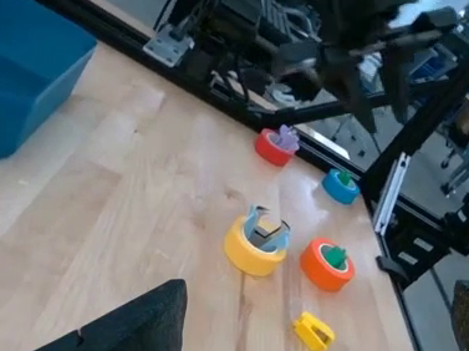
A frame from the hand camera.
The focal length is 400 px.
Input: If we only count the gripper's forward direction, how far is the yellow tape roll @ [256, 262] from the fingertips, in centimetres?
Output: Something like 26cm.
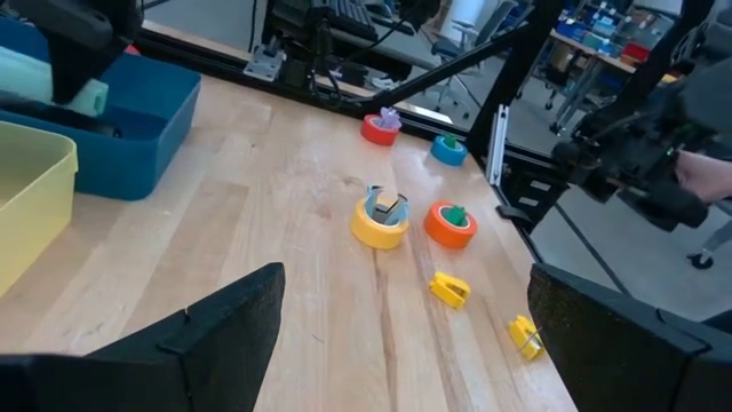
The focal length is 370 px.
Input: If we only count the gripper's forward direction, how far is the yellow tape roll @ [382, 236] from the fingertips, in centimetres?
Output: Something like 26cm.
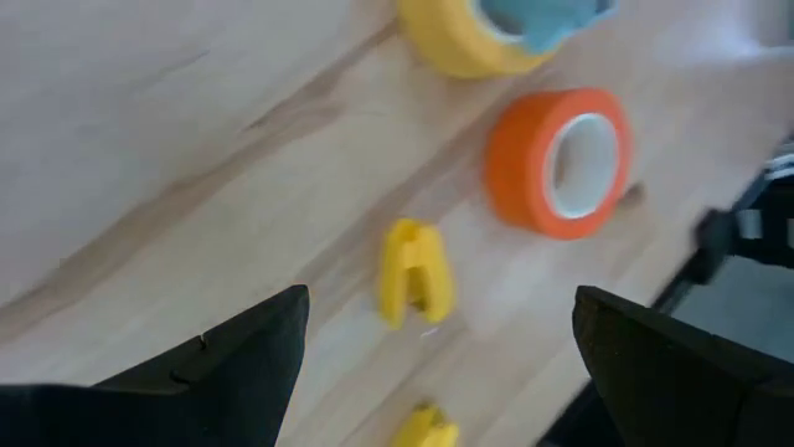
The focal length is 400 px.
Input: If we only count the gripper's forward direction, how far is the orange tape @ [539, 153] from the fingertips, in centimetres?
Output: Something like 5cm.
